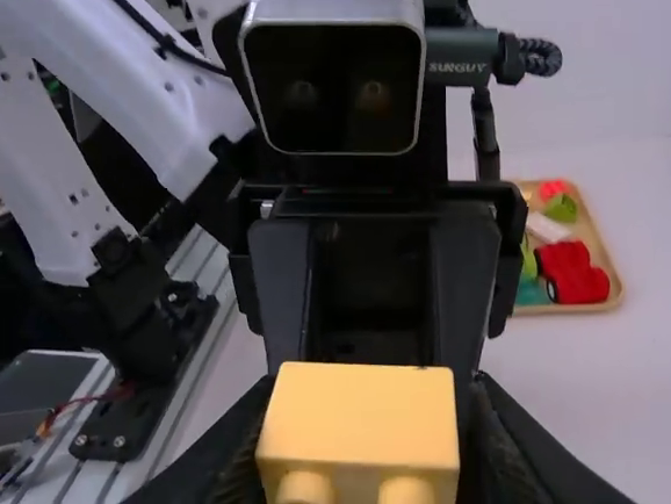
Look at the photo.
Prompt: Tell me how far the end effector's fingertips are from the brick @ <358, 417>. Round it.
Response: 2 centimetres.

